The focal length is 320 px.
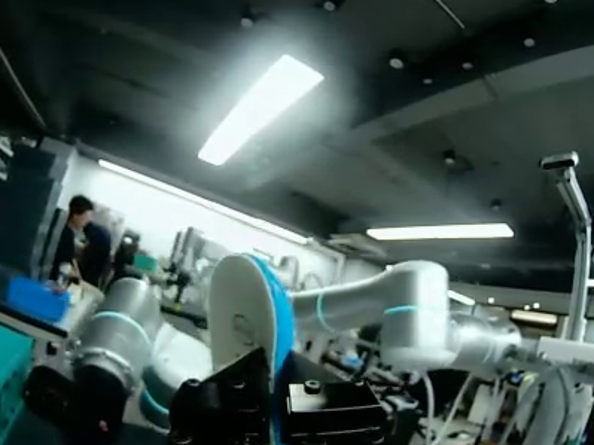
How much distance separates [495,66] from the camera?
1463 millimetres

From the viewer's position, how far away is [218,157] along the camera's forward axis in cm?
305.3

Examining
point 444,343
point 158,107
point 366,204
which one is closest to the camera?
point 444,343

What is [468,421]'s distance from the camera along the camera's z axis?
3044 mm

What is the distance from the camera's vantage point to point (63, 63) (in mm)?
2497

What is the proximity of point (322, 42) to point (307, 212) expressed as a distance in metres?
3.016

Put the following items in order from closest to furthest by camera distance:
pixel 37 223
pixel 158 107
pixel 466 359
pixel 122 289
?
pixel 122 289 → pixel 466 359 → pixel 37 223 → pixel 158 107

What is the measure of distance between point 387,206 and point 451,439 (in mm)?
3042

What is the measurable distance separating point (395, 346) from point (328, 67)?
2.288 m

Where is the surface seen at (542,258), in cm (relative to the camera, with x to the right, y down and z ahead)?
(363.7, 45.2, 357.0)

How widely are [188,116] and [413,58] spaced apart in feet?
8.055

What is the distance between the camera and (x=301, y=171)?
3.899 metres

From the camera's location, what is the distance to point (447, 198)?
3476 mm

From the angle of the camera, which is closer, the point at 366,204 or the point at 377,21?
the point at 377,21

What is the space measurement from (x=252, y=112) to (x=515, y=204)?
10.083ft

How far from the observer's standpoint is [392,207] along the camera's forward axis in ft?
13.580

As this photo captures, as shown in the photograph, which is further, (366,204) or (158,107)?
(366,204)

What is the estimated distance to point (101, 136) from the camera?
3.823m

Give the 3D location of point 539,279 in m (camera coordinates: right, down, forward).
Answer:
(4.166, 0.874, 4.123)

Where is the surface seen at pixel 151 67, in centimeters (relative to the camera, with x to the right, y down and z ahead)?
(-137.4, -152.8, 254.8)

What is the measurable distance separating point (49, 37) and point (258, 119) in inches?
100.37

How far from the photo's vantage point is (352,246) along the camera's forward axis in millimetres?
5127

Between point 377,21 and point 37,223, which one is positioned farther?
point 377,21
